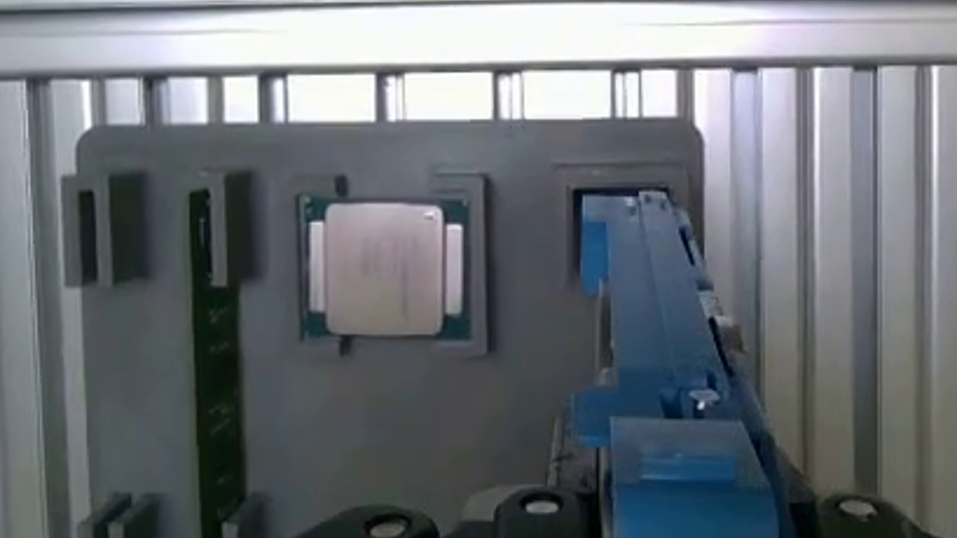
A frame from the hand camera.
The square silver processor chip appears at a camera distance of 287 millimetres.
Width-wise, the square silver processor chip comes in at 38 millimetres.
